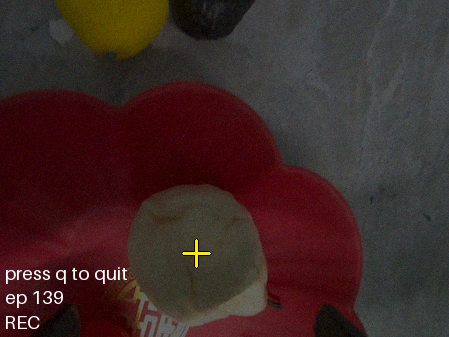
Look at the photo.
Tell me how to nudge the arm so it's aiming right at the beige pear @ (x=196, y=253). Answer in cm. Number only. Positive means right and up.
(+0.1, +0.5)
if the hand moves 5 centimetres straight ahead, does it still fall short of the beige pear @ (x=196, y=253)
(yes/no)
No
